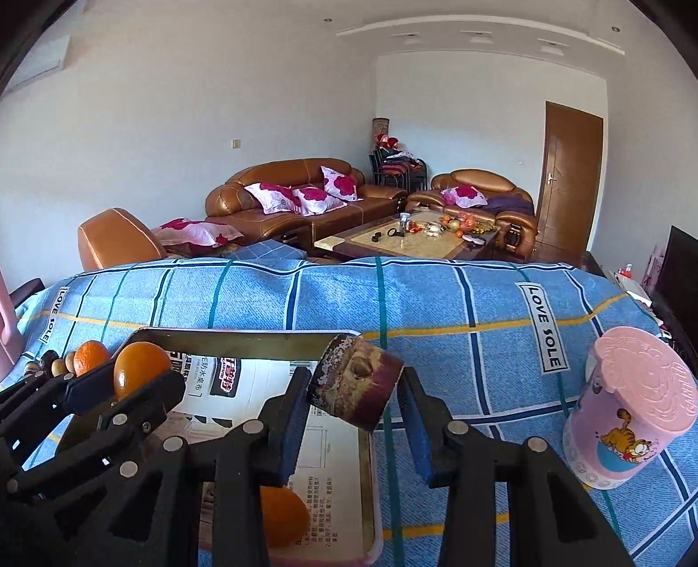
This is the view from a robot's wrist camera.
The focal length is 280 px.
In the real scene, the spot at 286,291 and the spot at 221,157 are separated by 258.7 cm, point to point.
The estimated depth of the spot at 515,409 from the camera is 17.1 cm.
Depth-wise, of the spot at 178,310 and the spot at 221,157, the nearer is the spot at 178,310.
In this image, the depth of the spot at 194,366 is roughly 20.5 cm.
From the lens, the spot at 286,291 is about 24.5 cm away.
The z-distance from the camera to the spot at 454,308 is 22.7 cm.
